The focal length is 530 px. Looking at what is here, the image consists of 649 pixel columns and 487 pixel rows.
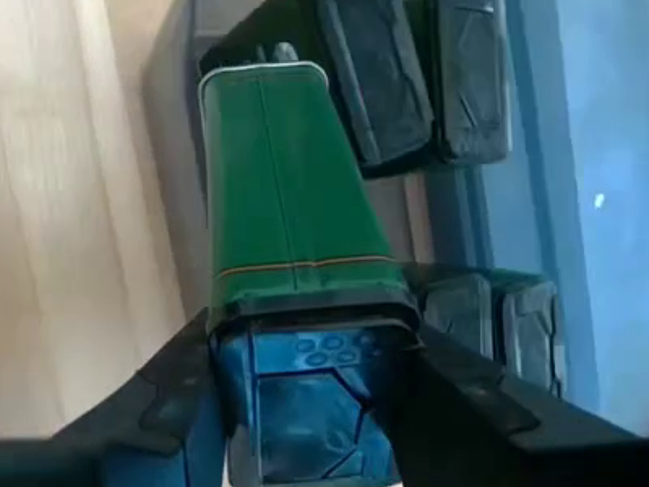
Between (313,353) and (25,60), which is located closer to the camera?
(313,353)

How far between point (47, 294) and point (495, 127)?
16.6cm

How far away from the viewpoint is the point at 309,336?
3.11 inches

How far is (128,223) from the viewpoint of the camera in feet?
0.649

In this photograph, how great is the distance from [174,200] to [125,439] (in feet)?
0.535

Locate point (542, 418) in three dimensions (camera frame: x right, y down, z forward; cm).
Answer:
(2.5, 2.1, 6.6)

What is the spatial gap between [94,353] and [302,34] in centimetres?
13.7

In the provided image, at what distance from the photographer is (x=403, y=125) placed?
160 mm

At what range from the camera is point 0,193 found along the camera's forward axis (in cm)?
17.1

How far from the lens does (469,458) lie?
2.72 inches

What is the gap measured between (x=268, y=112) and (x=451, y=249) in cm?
18.0

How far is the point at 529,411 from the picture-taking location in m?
0.067

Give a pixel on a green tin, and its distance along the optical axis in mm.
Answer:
(287, 185), 99 mm

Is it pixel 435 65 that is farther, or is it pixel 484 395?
pixel 435 65

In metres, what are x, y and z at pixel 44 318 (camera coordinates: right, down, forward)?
(-0.103, 0.028, 0.181)

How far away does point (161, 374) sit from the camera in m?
0.071

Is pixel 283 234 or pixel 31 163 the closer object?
pixel 283 234

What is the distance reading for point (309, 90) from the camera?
4.81 inches
